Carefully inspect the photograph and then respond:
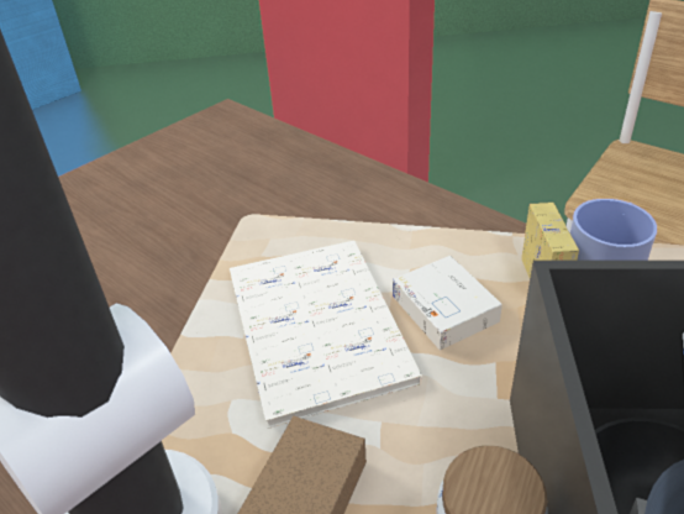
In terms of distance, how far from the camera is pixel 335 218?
0.828m

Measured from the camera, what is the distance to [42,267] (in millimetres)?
314

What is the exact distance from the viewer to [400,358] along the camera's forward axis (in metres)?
0.623

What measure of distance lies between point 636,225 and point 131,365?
52.3 cm

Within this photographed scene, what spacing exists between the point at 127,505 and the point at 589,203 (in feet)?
1.676

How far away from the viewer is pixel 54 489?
0.364m

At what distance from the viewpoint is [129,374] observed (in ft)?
1.267

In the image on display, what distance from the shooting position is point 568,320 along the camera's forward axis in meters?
0.508

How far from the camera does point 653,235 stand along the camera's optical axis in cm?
61.8

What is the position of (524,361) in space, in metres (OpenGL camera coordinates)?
(0.149, -0.085, -0.522)

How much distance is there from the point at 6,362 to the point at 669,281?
439 mm

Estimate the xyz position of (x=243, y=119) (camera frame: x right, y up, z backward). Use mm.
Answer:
(-158, 223, -1047)

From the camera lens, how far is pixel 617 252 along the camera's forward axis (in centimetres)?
61.3

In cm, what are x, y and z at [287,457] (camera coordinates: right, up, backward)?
(-4.3, -15.8, -52.2)

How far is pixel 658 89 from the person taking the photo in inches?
63.04

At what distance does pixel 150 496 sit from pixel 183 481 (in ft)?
0.240
